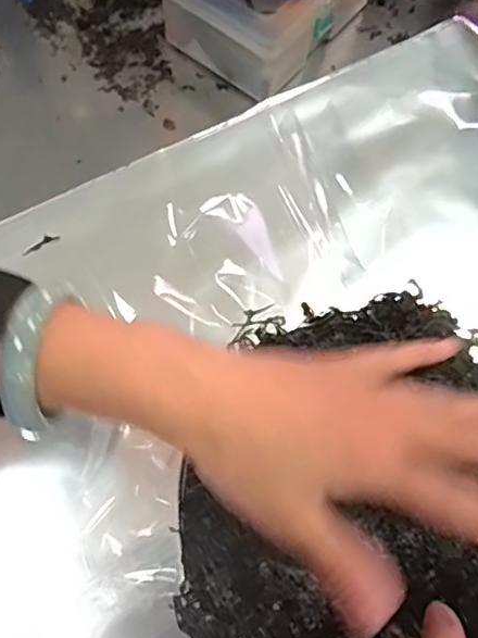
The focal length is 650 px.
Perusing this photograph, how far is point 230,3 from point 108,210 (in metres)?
0.205

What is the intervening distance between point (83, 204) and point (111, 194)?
0.077 feet

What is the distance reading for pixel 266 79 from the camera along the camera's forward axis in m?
0.576

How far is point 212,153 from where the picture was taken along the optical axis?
1.707 feet

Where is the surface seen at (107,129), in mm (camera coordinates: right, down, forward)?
(-117, -166, 569)

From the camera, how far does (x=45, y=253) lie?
47.5 centimetres

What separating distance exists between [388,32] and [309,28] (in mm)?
122

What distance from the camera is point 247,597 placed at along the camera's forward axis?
310 mm

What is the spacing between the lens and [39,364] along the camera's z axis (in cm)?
27.9

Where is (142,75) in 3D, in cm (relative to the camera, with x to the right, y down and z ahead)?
(-8.9, -22.2, 59.2)

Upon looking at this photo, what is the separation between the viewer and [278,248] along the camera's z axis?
495 mm

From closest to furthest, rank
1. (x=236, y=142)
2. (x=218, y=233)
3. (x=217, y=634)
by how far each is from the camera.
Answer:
(x=217, y=634), (x=218, y=233), (x=236, y=142)

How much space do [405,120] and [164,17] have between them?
0.831ft

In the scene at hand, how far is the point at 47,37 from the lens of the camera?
1.987 ft

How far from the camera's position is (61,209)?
0.495 m

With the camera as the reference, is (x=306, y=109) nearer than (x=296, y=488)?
No

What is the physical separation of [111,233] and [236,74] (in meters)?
0.214

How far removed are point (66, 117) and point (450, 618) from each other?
0.483 metres

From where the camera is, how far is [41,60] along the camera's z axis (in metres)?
0.596

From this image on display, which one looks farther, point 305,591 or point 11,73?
point 11,73

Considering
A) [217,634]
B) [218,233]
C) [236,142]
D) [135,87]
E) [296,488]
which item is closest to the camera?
[296,488]

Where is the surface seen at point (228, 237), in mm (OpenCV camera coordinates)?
(-8, -58, 462)

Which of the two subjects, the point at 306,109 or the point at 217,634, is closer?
the point at 217,634
